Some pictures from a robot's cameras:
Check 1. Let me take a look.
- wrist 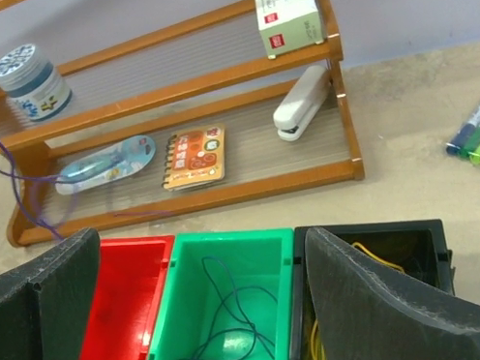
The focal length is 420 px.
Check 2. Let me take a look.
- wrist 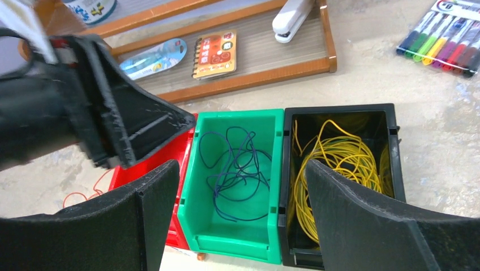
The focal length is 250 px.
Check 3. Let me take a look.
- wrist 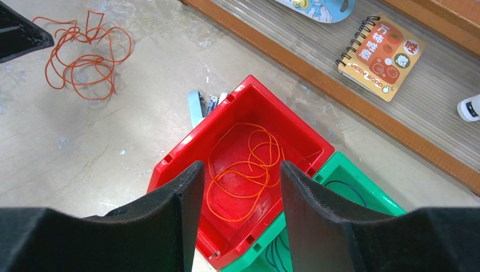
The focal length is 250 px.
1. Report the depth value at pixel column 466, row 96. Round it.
34 cm.
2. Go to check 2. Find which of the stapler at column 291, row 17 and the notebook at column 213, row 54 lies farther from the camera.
The notebook.
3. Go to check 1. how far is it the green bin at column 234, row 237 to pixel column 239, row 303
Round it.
8 cm.
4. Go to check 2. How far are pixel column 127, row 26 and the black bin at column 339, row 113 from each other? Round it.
32 cm.
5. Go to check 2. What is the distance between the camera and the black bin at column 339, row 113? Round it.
28 cm.
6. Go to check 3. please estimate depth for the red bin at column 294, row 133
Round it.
28 cm.
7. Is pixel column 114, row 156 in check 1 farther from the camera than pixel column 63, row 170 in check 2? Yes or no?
Yes.
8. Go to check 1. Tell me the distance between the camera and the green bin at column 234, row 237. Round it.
40 cm.
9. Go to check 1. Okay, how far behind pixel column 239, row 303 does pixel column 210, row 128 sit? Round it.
15 cm.
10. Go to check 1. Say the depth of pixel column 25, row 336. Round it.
8 cm.
